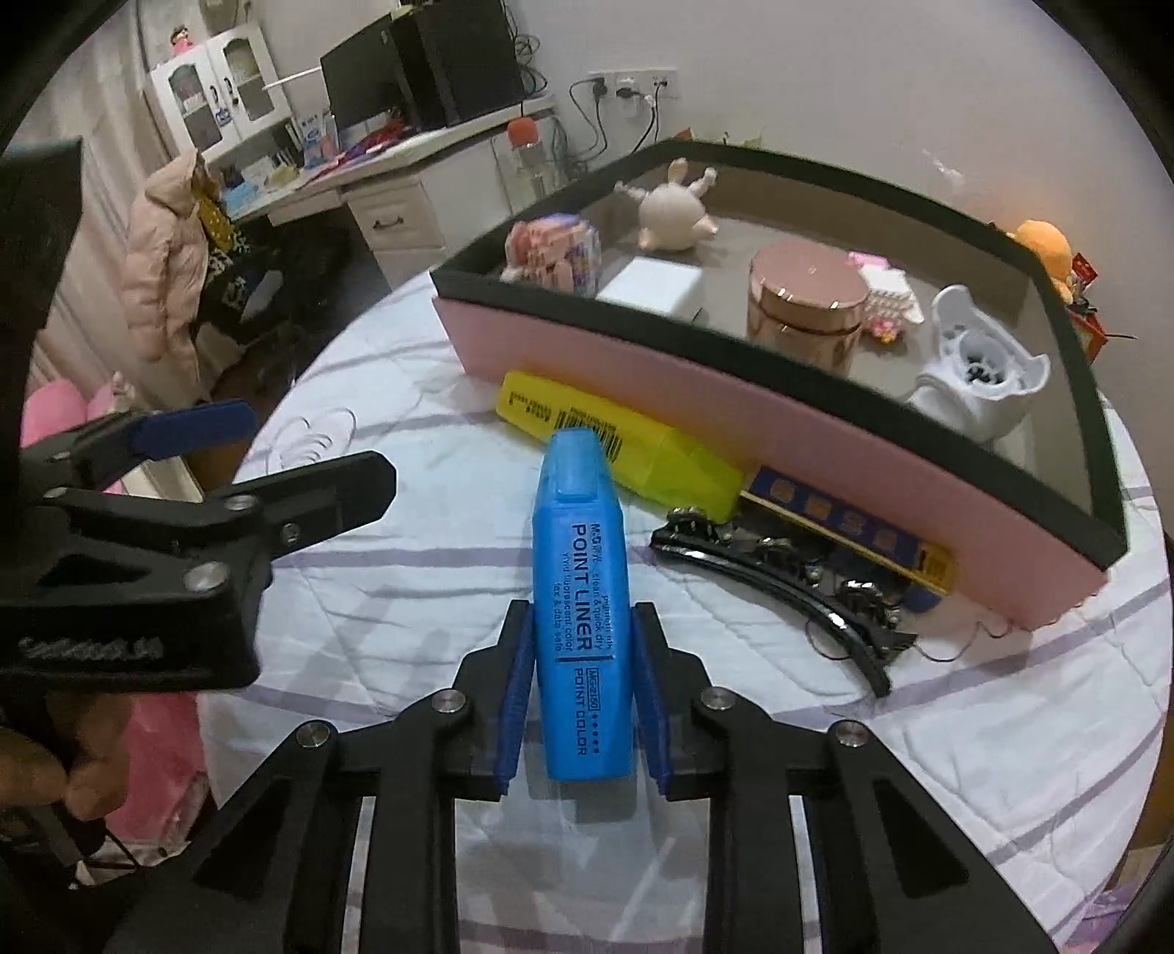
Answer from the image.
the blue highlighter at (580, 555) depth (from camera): 12 centimetres.
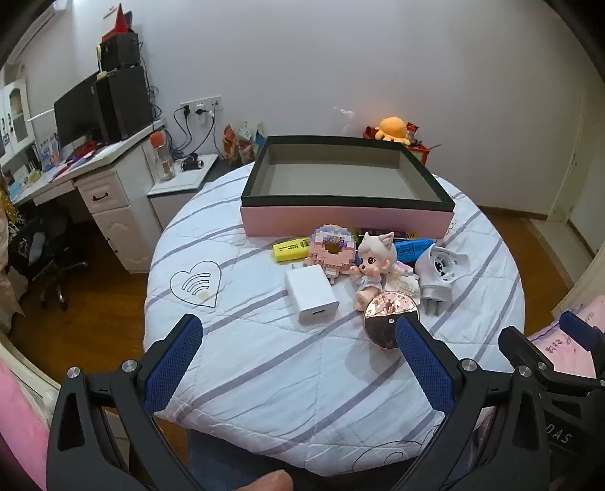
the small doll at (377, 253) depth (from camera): 21 centimetres.
